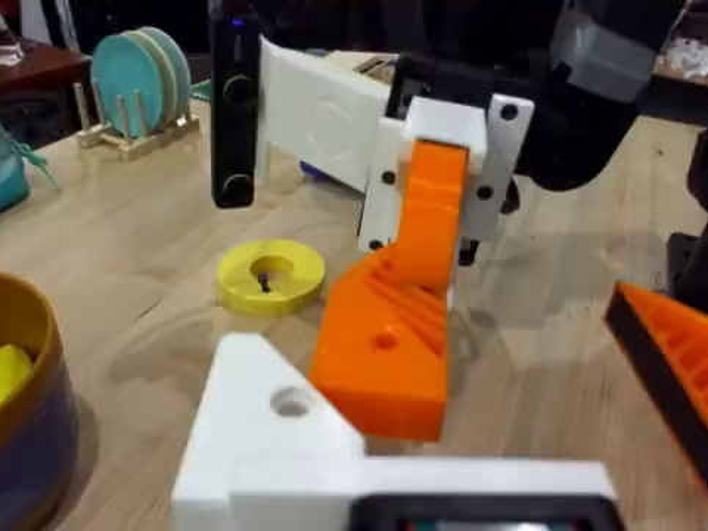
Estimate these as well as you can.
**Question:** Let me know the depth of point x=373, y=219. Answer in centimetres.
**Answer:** 27.0 cm.

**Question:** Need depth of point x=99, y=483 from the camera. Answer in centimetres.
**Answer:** 30.3 cm.

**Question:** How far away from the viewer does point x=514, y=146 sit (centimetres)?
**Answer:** 24.3 cm.

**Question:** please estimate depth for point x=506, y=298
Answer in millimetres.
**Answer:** 451 mm.

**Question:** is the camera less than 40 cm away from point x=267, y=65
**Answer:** Yes.

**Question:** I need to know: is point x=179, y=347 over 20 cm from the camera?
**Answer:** Yes.

